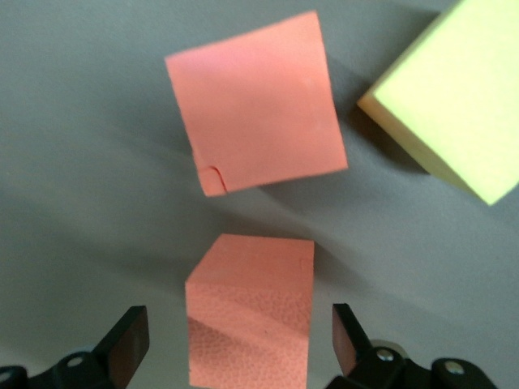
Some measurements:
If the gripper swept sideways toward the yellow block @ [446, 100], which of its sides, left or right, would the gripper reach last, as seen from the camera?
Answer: right
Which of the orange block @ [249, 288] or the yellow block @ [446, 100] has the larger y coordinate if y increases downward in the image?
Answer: the orange block
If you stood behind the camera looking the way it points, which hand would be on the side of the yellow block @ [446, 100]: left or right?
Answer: right
